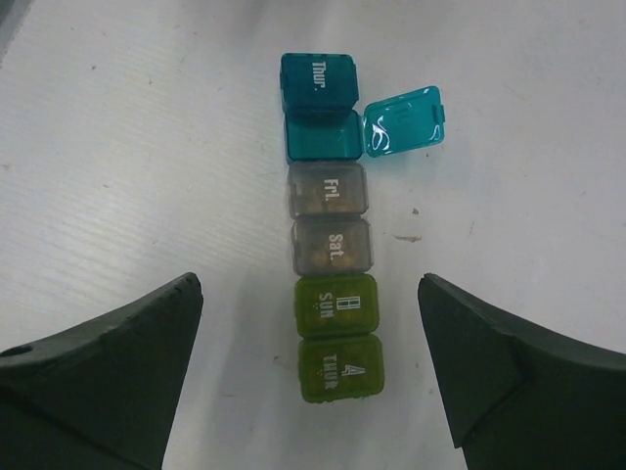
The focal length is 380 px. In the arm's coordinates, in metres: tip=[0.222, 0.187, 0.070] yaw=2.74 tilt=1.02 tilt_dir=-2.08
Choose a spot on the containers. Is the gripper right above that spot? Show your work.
Containers: pixel (330, 217)
Going straight down, the gripper lands at: (299, 283)
Offset right in the picture ≈ 0.015 m
Offset up in the picture ≈ 0.033 m
Picture right, in the arm's axes = (cos(yaw), sin(yaw)) = (cos(2.74), sin(2.74)) = (-0.920, 0.391)
Picture up, in the arm's axes = (-sin(yaw), cos(yaw)) = (-0.391, -0.920)
Move = offset right × picture right + offset up × picture up = 0.015 × (-0.920, 0.391) + 0.033 × (-0.391, -0.920) = (-0.027, -0.024) m
Target = tip + move = (0.222, 0.187) + (-0.027, -0.024) = (0.195, 0.163) m
Length of the move = √((-0.027)² + (-0.024)²) = 0.036 m
Lined up (within 0.02 m)? 0.036 ≥ 0.02, so no
